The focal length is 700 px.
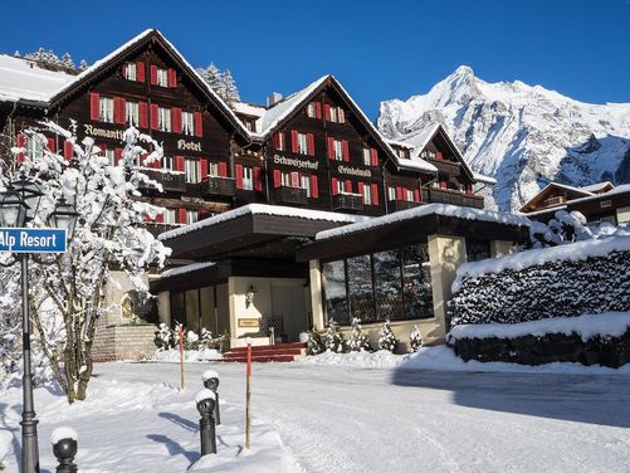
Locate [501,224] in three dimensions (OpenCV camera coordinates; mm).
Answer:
(5987, -385, 22476)

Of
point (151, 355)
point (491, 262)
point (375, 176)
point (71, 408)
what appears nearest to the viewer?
point (71, 408)

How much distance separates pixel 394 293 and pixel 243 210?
5.75 metres

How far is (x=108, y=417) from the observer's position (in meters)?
12.9

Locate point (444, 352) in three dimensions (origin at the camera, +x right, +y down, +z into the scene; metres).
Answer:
(3.44, 3.09, 18.61)

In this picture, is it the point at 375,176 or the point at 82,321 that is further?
the point at 375,176

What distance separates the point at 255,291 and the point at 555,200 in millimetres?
28460

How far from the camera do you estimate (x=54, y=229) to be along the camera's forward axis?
7981mm

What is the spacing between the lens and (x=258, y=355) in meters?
24.3

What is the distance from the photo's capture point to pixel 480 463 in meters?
7.13

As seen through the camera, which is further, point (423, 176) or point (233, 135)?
point (423, 176)

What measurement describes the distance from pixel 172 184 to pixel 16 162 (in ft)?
54.9

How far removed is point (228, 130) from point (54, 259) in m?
30.4

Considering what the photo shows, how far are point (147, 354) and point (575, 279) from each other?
18.6m

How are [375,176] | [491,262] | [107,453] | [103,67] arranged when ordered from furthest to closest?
1. [375,176]
2. [103,67]
3. [491,262]
4. [107,453]

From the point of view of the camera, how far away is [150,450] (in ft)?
29.3

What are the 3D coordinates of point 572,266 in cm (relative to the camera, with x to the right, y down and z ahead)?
(610, 70, 1648)

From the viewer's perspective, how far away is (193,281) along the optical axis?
3015 centimetres

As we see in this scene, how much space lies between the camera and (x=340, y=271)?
2353cm

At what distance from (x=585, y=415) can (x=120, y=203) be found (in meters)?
10.3

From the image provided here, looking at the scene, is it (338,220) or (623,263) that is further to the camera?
(338,220)

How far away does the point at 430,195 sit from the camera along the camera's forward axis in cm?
5114

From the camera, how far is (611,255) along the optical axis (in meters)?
15.8
